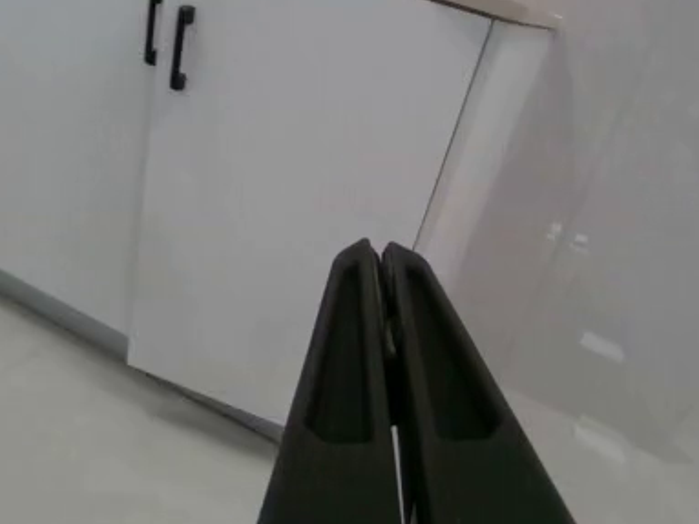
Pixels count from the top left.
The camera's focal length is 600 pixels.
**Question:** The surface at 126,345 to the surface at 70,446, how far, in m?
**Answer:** 0.255 m

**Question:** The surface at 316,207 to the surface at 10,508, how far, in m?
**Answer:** 0.611 m

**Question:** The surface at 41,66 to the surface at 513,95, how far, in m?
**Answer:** 0.721 m

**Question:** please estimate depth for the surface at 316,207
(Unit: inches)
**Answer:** 31.9 in

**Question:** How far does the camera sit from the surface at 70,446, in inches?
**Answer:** 36.9 in

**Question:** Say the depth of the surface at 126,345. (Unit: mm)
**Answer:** 1154 mm

